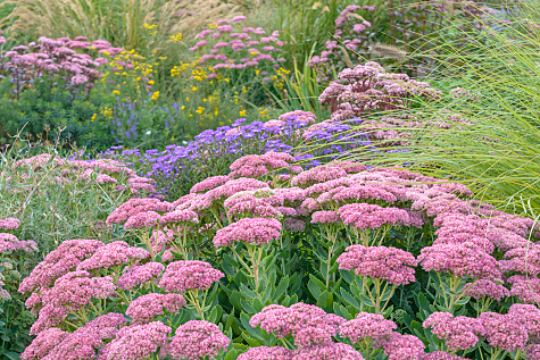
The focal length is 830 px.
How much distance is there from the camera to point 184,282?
254 cm

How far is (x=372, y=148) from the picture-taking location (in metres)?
4.54

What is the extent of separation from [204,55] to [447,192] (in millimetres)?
5217

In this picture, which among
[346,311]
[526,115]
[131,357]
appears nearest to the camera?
[131,357]

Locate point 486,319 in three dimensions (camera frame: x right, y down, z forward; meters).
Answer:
(0.64, 0.41, 2.42)

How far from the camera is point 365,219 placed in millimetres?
2673

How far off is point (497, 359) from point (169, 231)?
1.35m

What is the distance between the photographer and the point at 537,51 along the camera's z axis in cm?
443

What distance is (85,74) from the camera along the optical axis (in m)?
7.12

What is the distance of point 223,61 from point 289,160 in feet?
13.5

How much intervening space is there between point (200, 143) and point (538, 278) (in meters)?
2.69

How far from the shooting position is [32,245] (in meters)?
3.76

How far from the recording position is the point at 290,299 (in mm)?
2943

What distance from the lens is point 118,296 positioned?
2973mm

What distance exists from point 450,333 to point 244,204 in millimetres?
856

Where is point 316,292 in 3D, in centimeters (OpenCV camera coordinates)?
(16, 40, 290)

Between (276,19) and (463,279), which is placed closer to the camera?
(463,279)

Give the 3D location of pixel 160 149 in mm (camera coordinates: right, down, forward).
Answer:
(-855, -235, 6594)

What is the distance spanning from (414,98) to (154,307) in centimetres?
288

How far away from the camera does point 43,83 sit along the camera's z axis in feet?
23.1

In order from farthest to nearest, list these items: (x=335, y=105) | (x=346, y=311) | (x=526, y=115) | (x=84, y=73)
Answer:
(x=84, y=73)
(x=335, y=105)
(x=526, y=115)
(x=346, y=311)

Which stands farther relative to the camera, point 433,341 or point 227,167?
point 227,167
